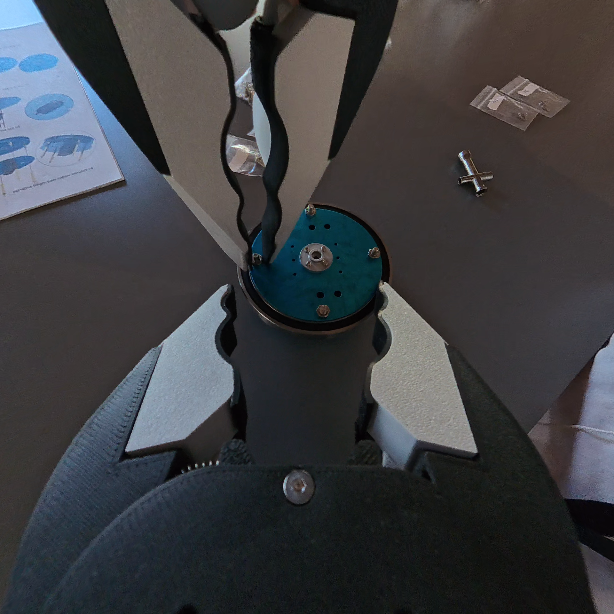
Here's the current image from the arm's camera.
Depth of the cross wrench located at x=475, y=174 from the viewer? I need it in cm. The camera is 21.9cm from the cross wrench located at x=475, y=174.
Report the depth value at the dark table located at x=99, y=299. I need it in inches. 6.6in, roughly.
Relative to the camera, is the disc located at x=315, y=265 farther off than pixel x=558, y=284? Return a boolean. false
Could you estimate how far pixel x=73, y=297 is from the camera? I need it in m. Approximately 0.167m.
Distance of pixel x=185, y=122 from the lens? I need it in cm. About 8.0cm.
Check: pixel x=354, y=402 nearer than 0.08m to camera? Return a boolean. false
